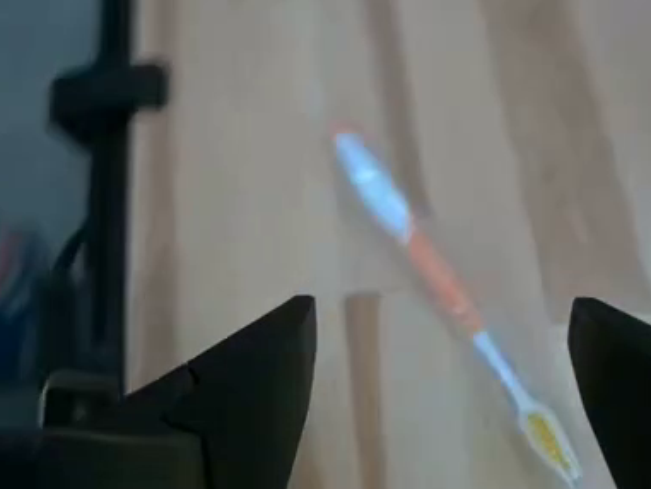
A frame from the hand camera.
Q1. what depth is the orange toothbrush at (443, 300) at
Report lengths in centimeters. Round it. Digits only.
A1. 24

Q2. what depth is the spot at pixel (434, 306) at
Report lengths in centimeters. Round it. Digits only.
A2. 24

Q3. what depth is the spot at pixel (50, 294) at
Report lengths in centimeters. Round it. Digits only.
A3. 23

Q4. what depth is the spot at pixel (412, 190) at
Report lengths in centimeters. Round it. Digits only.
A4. 26

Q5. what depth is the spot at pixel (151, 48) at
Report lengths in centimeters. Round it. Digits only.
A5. 30

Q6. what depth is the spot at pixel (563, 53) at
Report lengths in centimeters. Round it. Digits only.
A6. 26

